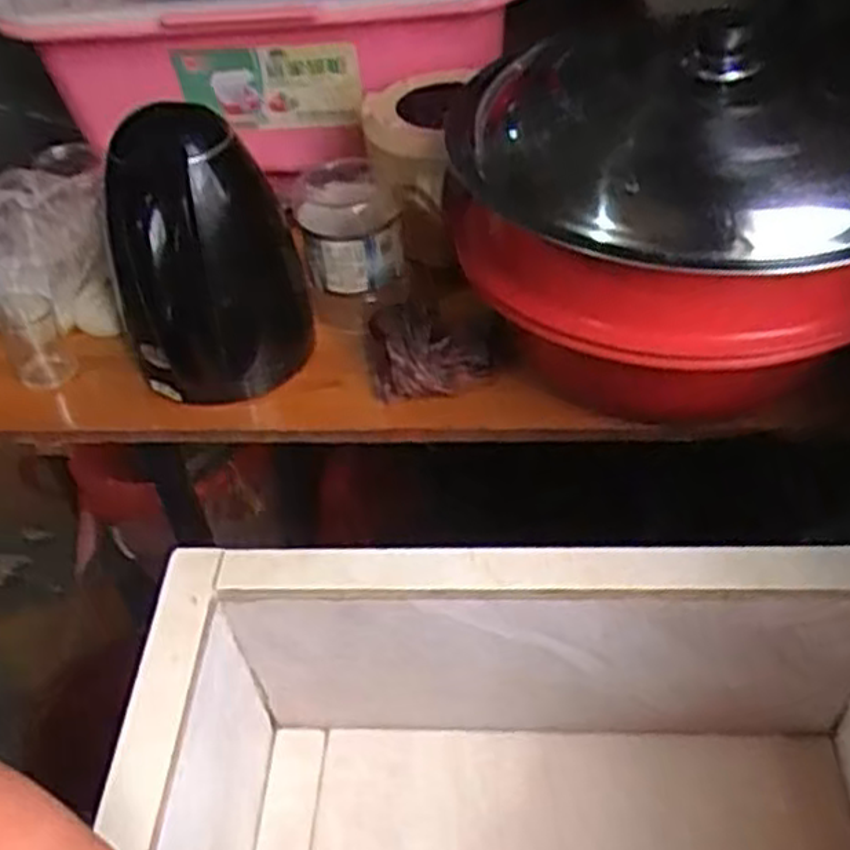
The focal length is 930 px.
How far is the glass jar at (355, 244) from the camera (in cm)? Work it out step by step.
Edge pixels: (312, 171), (354, 329)
Real size ~ 13.5 cm
Apparent size = sqrt((354 - 312)**2 + (329 - 171)**2) = 163 px
Distance from the camera = focal length * real size / apparent size = 930 * 13.5 / 163 = 77.0 cm
